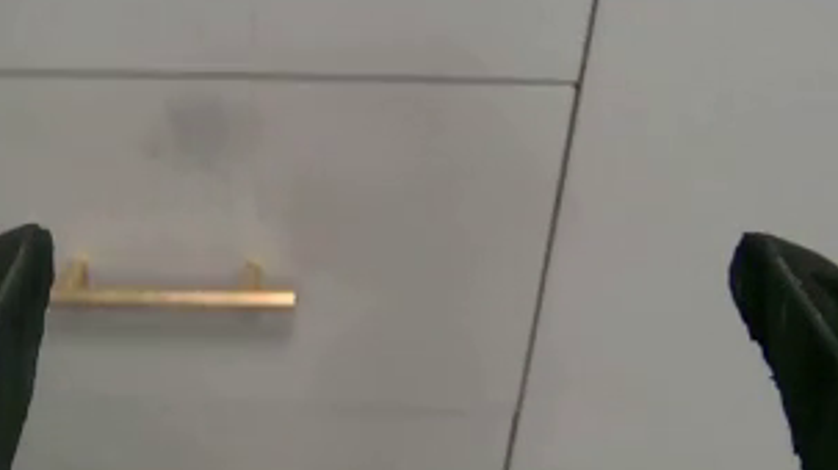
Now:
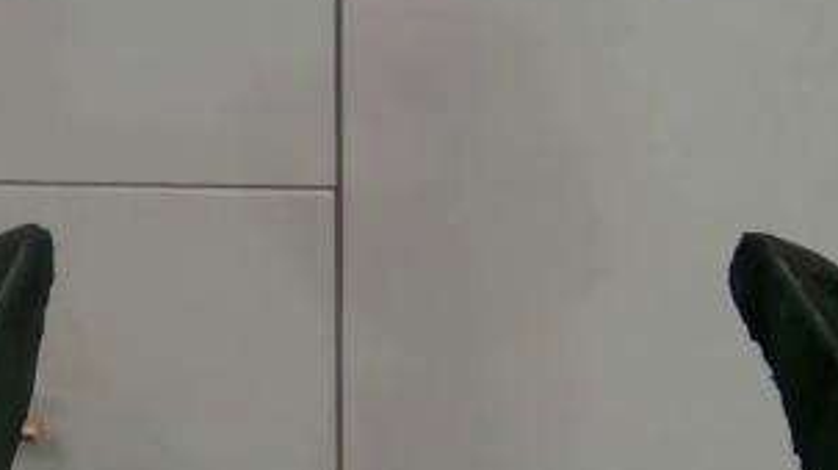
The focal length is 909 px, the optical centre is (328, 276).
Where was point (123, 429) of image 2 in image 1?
[341, 311]
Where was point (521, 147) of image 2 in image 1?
[722, 42]
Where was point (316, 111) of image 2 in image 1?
[562, 10]
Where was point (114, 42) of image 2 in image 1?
out of view
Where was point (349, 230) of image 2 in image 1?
[570, 119]
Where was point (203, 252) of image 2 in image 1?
[445, 140]
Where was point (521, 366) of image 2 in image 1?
[690, 246]
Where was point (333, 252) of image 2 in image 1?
[553, 139]
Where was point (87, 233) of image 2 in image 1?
[351, 122]
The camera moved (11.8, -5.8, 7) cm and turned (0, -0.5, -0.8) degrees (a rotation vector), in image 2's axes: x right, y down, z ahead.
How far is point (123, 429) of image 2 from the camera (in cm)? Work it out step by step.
Same point in image 1: (341, 311)
Lens distortion: small
Without the rotation = (341, 311) rotated by (0, 0.5, 0.8) degrees = (348, 311)
Disparity in x = 348 - 123 = 225 px
Pixels from centre = 348 - 328 = 20 px
Depth = (focal length * move right - pixels from centre * move ahead) / disparity = (909 * 11.8 - 20 * 7) / 225 = (10726.2 - 140) / 225 = 10586.2 / 225 = 47.0 cm
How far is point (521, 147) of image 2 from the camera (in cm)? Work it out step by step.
Same point in image 1: (722, 42)
Lens distortion: small
Without the rotation = (722, 42) rotated by (0, 0.5, 0.8) degrees = (735, 47)
Disparity in x = 735 - 521 = 214 px
Pixels from centre = 735 - 328 = 407 px
Depth = (focal length * move right - pixels from centre * move ahead) / disparity = (909 * 11.8 - 407 * 7) / 214 = (10726.2 - 2849) / 214 = 7877.2 / 214 = 36.8 cm
